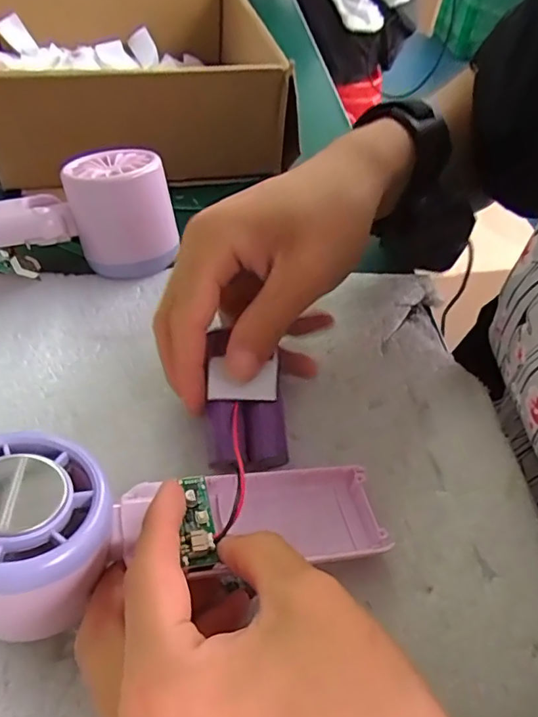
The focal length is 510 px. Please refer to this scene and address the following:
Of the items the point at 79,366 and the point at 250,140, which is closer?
the point at 79,366

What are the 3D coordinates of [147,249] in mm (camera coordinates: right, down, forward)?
(-69, -57, 308)

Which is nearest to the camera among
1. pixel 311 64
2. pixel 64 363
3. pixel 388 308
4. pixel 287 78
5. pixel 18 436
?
pixel 18 436

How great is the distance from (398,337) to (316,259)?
3.87 inches

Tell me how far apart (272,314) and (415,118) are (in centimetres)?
14.5

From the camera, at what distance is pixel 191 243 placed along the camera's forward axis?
228mm

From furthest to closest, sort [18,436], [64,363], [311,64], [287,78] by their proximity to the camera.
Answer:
[311,64] → [287,78] → [64,363] → [18,436]

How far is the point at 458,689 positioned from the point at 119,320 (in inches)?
9.50

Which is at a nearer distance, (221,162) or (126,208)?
(126,208)

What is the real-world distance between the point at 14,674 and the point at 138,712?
3.46 inches

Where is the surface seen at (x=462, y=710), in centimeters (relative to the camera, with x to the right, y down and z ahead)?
(7.2, 13.2, 16.9)

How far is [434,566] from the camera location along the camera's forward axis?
0.686 feet

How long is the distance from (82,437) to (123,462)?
2.6 centimetres

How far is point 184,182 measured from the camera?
1.326ft

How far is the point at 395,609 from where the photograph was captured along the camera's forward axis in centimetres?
19.5

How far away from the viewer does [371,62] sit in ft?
4.401

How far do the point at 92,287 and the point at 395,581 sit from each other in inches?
9.15

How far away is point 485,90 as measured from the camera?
321 mm

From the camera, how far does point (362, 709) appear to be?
0.365 ft

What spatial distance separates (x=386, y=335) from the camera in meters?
0.308

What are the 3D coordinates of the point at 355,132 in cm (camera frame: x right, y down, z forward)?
(4.3, -10.7, 27.7)

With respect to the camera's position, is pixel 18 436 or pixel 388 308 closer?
pixel 18 436

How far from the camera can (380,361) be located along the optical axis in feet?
0.959
